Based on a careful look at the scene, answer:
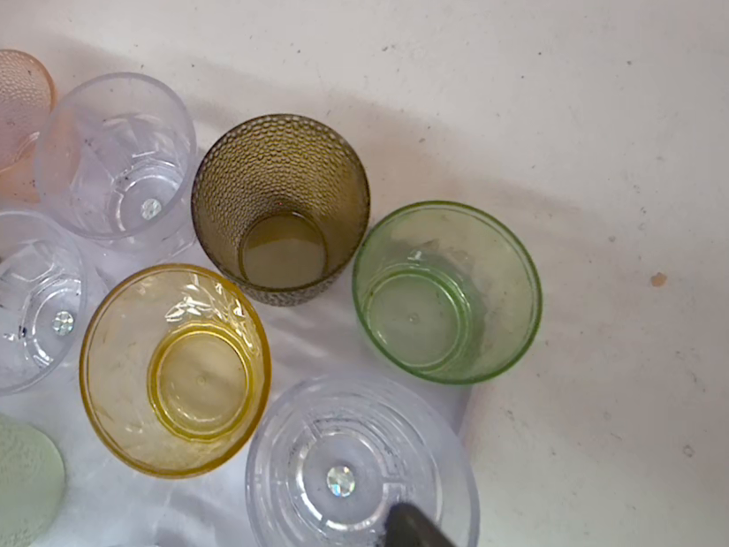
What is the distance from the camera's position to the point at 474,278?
0.33 m

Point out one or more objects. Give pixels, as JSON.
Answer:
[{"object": "green glass", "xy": [444, 291]}]

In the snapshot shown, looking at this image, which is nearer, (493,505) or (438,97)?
(493,505)

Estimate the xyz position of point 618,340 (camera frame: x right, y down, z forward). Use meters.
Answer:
(0.117, 0.028, 0.368)

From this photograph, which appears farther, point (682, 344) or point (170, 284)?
point (682, 344)

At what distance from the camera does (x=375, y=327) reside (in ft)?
1.14

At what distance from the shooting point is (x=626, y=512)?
1.151 ft

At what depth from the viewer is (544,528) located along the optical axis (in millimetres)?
344

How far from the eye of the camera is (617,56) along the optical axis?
1.335 ft

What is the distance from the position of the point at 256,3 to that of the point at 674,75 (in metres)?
0.24

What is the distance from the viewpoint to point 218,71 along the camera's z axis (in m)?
0.38

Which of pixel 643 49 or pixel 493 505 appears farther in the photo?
pixel 643 49

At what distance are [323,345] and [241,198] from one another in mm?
90

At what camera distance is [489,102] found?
15.47 inches

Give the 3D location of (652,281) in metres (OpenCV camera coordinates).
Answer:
(0.136, 0.000, 0.378)

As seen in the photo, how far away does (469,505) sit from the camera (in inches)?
9.92

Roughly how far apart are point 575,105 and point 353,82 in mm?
123

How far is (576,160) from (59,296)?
0.31 m
